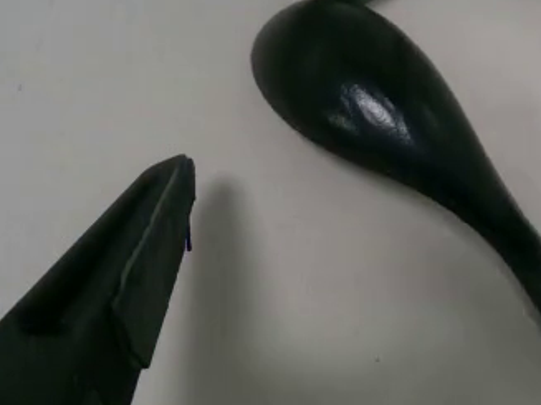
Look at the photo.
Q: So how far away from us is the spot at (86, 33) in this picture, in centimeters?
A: 18.3 centimeters
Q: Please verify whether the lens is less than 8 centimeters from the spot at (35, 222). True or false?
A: false
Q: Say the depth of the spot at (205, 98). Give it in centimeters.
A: 17.8 centimeters
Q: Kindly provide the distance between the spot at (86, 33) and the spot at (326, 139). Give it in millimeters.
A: 94 millimeters
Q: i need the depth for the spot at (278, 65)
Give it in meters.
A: 0.139 meters
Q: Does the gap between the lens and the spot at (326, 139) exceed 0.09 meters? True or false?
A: true
